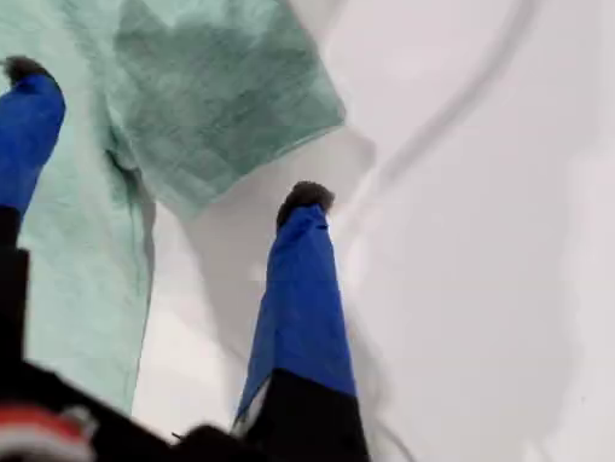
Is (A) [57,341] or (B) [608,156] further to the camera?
(A) [57,341]

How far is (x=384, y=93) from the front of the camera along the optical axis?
203mm

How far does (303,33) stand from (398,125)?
0.145 ft

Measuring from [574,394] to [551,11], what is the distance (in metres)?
0.141

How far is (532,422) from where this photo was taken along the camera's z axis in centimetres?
24.2

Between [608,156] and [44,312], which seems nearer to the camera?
[608,156]

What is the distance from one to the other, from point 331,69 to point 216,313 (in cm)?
11.2

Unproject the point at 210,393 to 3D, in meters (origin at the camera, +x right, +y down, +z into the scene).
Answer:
(-0.045, 0.075, 0.270)

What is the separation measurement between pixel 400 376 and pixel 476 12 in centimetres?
14.1

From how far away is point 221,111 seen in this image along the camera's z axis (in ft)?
0.704

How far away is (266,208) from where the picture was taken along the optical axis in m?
0.228

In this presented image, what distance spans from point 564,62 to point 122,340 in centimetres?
21.1

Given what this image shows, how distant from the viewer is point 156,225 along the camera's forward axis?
0.790 ft

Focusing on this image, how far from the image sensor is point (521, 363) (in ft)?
0.762

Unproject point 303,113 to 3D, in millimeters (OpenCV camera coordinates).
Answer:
(-1, -41, 209)

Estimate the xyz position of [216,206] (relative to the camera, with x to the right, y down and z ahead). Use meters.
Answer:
(-0.036, -0.010, 0.231)

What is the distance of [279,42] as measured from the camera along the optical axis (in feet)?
0.661

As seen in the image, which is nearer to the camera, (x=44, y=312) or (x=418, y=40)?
(x=418, y=40)

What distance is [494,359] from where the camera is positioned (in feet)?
0.769

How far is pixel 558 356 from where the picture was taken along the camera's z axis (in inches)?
8.97

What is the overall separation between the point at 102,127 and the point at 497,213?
0.150 metres
